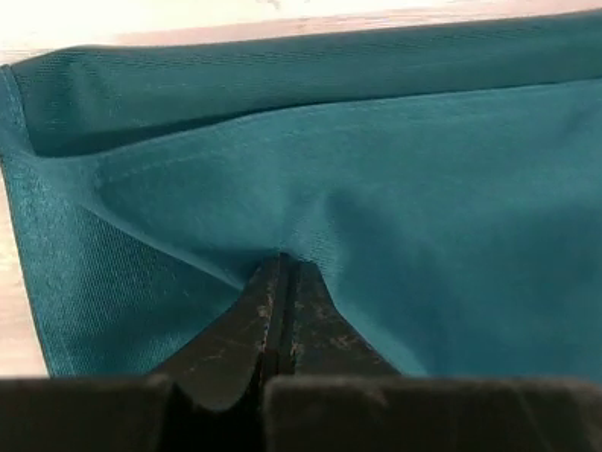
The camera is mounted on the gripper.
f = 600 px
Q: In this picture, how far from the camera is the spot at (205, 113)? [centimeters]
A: Maybe 14.0cm.
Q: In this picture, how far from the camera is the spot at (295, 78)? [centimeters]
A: Maybe 14.2cm.
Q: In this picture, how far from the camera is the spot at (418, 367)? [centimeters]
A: Maybe 18.4cm.
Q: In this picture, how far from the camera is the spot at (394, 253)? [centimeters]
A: Maybe 16.6cm.
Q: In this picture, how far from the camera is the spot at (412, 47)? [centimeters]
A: Maybe 14.5cm.
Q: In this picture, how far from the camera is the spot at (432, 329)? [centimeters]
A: Maybe 18.0cm.
